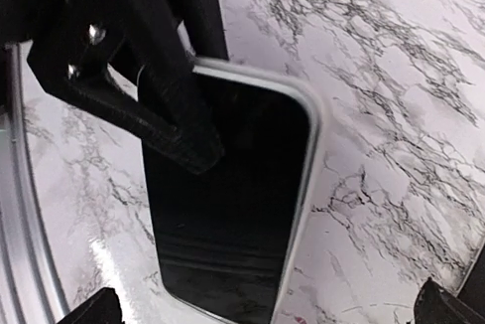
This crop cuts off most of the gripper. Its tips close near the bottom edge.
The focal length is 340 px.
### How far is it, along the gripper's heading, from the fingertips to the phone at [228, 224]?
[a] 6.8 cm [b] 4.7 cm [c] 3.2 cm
b

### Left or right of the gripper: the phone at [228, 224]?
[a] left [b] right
a

